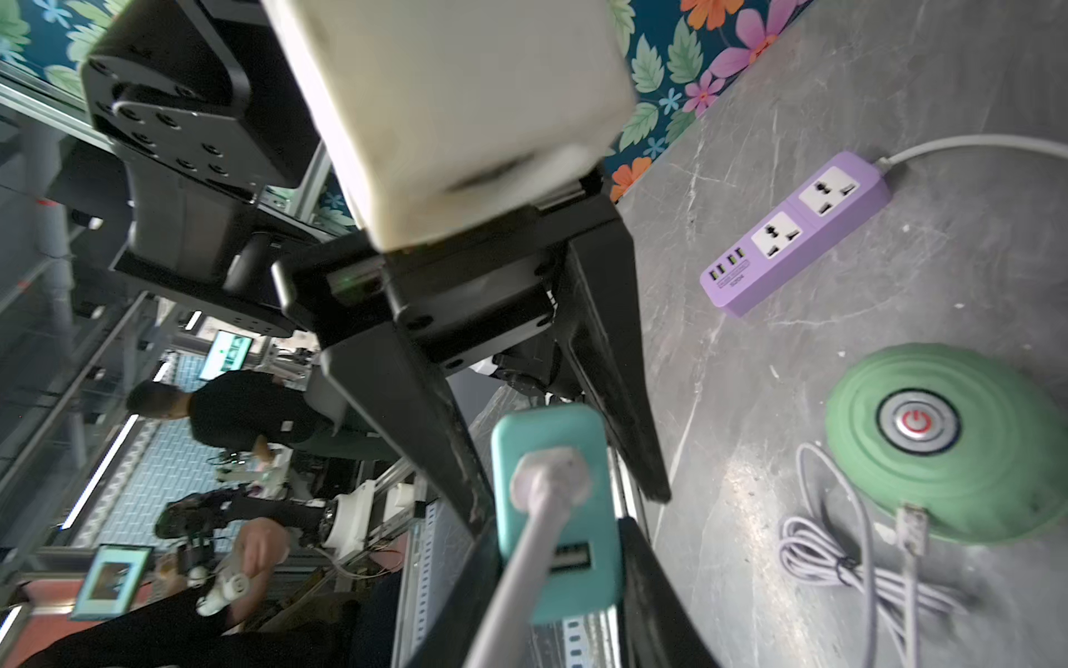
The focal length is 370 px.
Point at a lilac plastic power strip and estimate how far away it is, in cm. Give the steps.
Location: (843, 196)
Edges: (774, 210), (814, 260)
Size in the image = sqrt((814 - 774)^2 + (260 - 210)^2) = 64 px
Real size ≈ 5.6 cm
Distance = focal length * real size / size in the image = 370 * 5.6 / 64 = 32.4 cm
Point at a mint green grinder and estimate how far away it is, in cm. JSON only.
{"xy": [947, 435], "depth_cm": 16.6}
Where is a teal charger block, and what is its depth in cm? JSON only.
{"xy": [580, 590], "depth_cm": 7.0}
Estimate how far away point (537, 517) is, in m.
0.066
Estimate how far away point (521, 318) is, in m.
0.141
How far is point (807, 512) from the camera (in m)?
0.286
